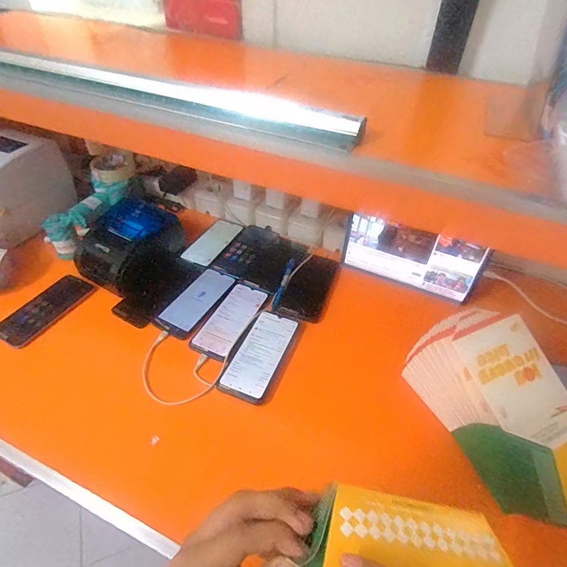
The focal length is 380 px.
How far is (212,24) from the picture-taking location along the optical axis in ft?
2.38

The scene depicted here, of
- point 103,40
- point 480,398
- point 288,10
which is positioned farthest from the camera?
point 103,40

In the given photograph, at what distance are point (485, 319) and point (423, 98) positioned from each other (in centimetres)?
38.0

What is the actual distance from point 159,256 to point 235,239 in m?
0.17

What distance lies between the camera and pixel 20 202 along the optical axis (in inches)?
31.36

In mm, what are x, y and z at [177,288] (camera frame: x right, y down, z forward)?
(-201, 9, 713)

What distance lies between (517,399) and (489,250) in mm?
274

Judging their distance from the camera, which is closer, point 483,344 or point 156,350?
point 483,344

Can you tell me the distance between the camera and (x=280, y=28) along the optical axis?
2.284ft

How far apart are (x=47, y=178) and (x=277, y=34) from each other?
1.874 ft

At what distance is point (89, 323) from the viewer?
0.67 m

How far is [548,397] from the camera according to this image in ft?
1.40

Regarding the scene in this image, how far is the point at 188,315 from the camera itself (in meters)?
0.67

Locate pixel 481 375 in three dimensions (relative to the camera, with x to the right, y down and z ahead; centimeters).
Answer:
(22.9, 10.6, 43.5)

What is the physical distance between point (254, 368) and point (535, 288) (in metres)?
0.57

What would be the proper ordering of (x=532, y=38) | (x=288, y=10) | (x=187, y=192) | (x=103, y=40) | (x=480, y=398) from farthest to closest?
(x=103, y=40) > (x=187, y=192) > (x=288, y=10) > (x=532, y=38) > (x=480, y=398)

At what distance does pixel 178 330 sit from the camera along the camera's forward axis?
2.129 ft

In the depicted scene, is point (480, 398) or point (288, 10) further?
point (288, 10)

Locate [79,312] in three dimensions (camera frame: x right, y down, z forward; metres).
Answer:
(-0.371, 0.053, 0.685)

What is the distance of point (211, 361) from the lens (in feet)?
2.00

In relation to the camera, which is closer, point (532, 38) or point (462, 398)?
point (462, 398)

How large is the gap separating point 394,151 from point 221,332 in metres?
0.43

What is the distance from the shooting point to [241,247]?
81.0 centimetres
